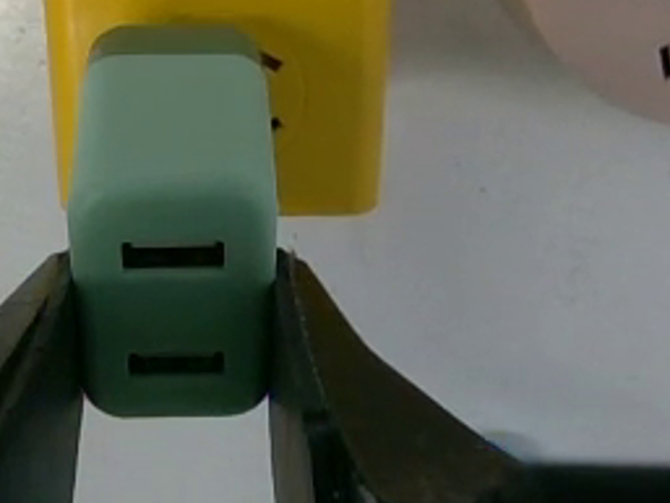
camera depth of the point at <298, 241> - 257 millimetres.
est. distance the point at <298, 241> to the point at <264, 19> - 98 millimetres.
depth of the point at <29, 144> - 236 millimetres.
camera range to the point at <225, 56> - 143 millimetres.
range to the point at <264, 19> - 165 millimetres.
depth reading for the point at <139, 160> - 126 millimetres.
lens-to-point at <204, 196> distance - 125 millimetres.
